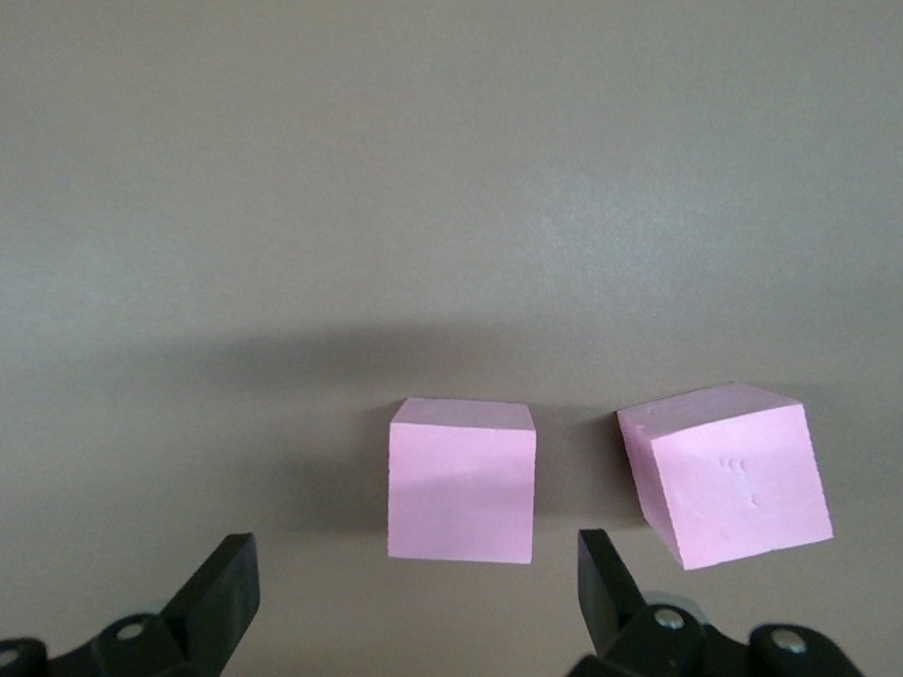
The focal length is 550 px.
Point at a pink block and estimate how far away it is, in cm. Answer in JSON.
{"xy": [462, 454], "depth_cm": 22.8}
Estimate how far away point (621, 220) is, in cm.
27.3
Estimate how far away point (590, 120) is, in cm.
27.0
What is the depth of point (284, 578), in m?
0.297
